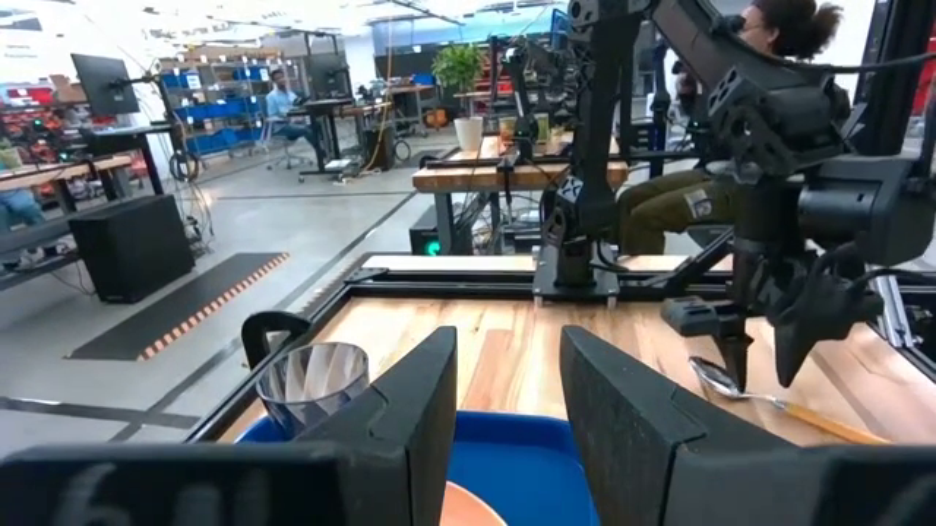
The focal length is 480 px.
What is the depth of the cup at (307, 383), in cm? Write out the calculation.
Real span ≈ 9.1 cm
Endpoints: (268, 410), (361, 348)
Span in pixels = √((361 - 268)² + (410 - 348)²) = 112 px
Distance from the camera = focal length · real span / span in pixels = 480 · 9.1 / 112 = 39.0 cm
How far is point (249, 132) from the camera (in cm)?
525.9
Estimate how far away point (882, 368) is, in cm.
51.8
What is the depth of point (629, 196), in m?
2.06
